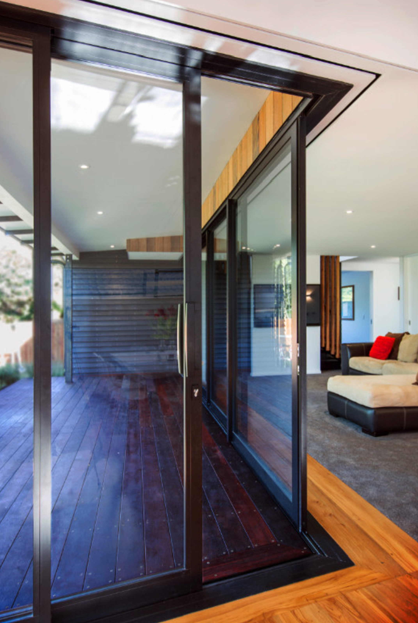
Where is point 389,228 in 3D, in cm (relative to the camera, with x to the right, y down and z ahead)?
(270, -125, 527)

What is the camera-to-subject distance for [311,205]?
13.4ft

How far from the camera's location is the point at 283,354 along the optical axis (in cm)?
237

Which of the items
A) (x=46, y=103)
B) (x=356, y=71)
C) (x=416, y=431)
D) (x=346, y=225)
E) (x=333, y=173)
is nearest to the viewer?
(x=46, y=103)

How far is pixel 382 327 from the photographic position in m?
8.40

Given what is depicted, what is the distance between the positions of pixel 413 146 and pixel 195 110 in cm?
185

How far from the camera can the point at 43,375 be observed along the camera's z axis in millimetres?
1369

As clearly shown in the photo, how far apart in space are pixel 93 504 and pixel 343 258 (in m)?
8.24

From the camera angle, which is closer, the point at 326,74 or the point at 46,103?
the point at 46,103

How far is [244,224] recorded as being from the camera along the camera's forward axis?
3.06 m

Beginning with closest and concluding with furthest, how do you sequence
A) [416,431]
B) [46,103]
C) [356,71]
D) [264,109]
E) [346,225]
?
[46,103], [356,71], [264,109], [416,431], [346,225]

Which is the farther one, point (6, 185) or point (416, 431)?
point (416, 431)

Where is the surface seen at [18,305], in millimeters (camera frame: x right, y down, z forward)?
(-757, -24, 1345)

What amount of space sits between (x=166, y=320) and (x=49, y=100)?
103 cm

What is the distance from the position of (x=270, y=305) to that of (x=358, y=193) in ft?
6.27

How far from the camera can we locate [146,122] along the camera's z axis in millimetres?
1635

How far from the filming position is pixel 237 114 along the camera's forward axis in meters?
2.30

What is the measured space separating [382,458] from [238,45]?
128 inches

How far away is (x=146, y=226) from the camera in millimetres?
1654

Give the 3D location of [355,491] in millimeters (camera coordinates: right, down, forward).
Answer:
(1034, 1273, 2512)

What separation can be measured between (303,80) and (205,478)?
102 inches

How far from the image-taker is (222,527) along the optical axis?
2.03 m
